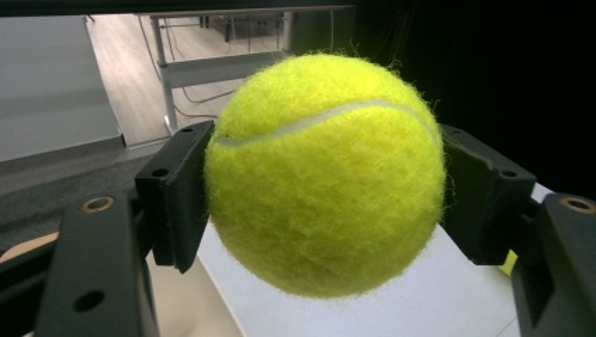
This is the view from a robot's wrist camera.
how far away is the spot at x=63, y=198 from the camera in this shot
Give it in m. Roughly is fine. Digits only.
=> 1.35
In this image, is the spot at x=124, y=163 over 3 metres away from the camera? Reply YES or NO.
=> NO.
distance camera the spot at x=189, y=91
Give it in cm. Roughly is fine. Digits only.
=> 231
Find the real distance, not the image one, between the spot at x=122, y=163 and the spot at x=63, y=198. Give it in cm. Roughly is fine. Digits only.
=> 31
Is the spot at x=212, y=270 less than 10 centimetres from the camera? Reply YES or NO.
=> NO.
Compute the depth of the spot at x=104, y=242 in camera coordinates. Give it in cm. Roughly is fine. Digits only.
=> 6
